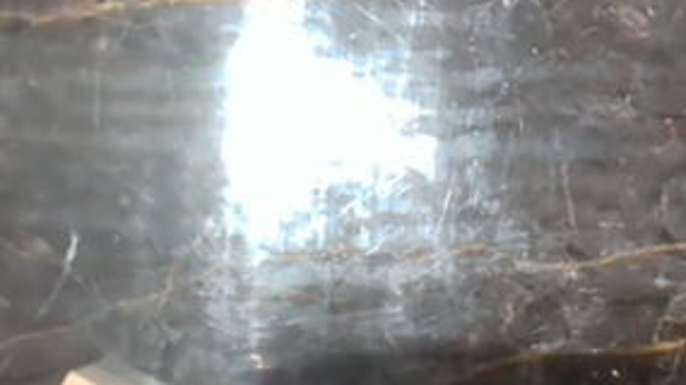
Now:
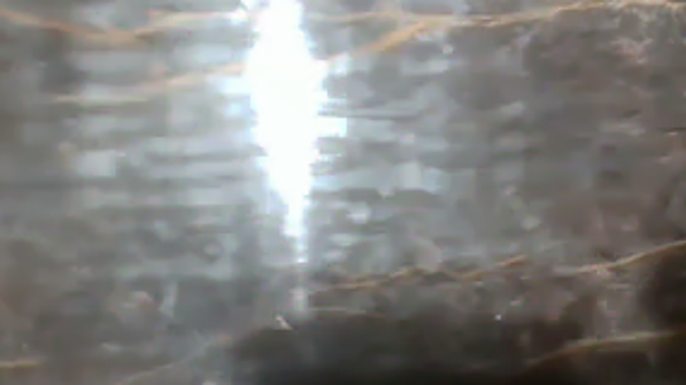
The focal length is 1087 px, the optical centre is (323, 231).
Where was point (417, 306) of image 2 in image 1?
[354, 290]
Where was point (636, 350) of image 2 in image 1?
[599, 365]
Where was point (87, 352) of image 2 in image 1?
out of view
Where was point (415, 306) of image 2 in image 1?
[352, 290]
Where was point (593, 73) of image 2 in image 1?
[583, 43]
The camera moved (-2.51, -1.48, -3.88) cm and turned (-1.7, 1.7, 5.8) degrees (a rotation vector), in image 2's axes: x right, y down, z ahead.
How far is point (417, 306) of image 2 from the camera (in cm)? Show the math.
Match in image 1: (354, 290)
Lens distortion: small
Corrected for the turn = (354, 290) rotated by (1.7, -1.7, -5.8) degrees = (326, 256)
Parallax in x = 326 - 417 = -91 px
Pixels from centre = 326 - 323 = 3 px
Depth = (focal length * move right - pixels from centre * move ahead) / parallax = (1087 * (-2.51) - 3 * (-3.88)) / (-91) = (-2728.37 - (-11.64)) / (-91) = -2716.73 / (-91) = 29.9 cm
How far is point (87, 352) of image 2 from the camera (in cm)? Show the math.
Match in image 1: out of view, so can't triangulate
Depth: about 29.5 cm
